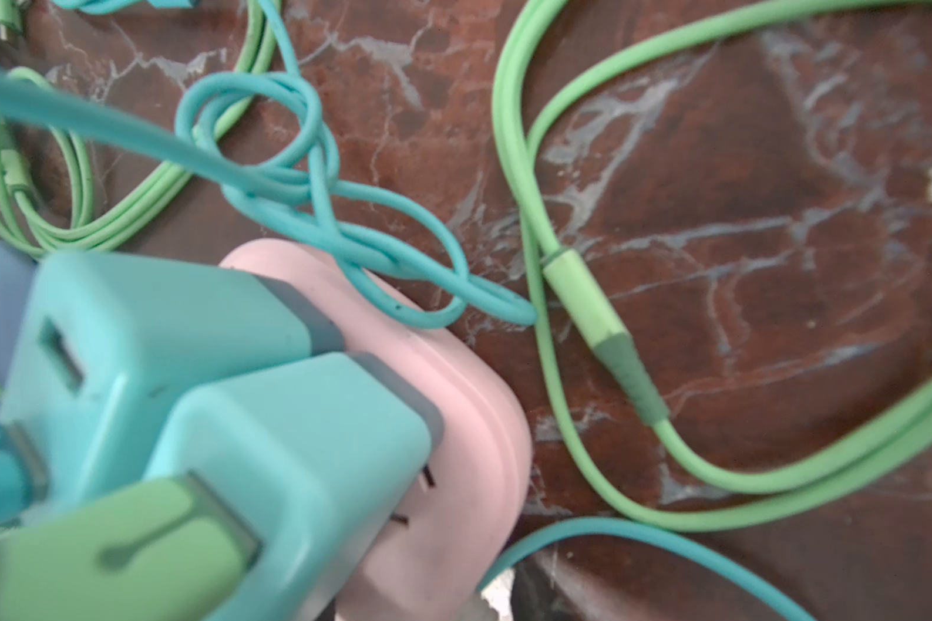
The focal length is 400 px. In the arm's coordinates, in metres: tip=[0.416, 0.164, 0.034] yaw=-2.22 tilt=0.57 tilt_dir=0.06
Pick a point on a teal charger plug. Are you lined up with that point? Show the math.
Teal charger plug: pixel (137, 328)
Going straight down, the gripper lands at: (414, 581)
Offset right in the picture ≈ -0.017 m
Offset up in the picture ≈ 0.056 m
Picture right, in the arm's axes = (cos(yaw), sin(yaw)) = (cos(-2.22), sin(-2.22)) = (-0.605, -0.797)
Picture up, in the arm's axes = (-sin(yaw), cos(yaw)) = (0.797, -0.605)
Move = offset right × picture right + offset up × picture up = -0.017 × (-0.605, -0.797) + 0.056 × (0.797, -0.605) = (0.055, -0.020) m
Goal = tip + move = (0.416, 0.164) + (0.055, -0.020) = (0.471, 0.144) m
Distance to move = √(0.055² + (-0.020)²) = 0.059 m
Lined up (within 0.02 m)? 0.059 ≥ 0.02, so no
